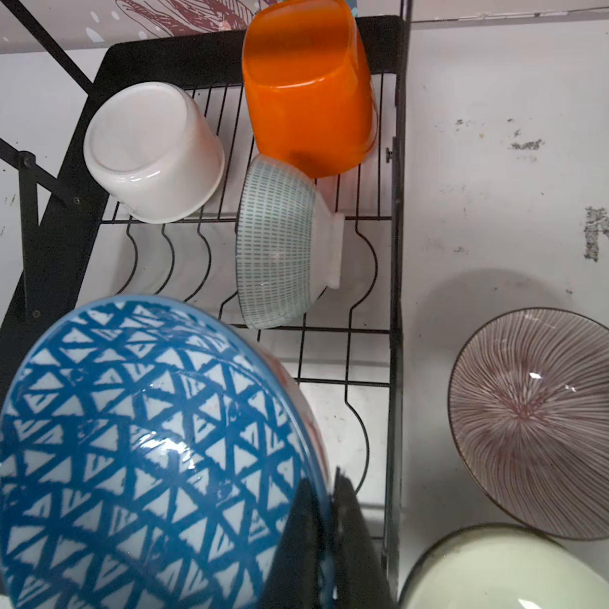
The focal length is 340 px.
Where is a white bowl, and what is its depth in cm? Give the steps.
Pixel: (152, 148)
Edges: (108, 192), (200, 113)
Size in the image = √((200 - 108)² + (192 - 113)²) = 121 px
Actual size ≈ 9.5 cm
Depth = focal length × actual size / size in the image = 340 × 9.5 / 121 = 26.7 cm
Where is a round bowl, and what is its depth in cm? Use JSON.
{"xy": [562, 424], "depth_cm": 22.7}
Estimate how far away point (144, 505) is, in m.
0.14
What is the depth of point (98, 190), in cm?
31.9
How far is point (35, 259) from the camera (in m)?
0.26
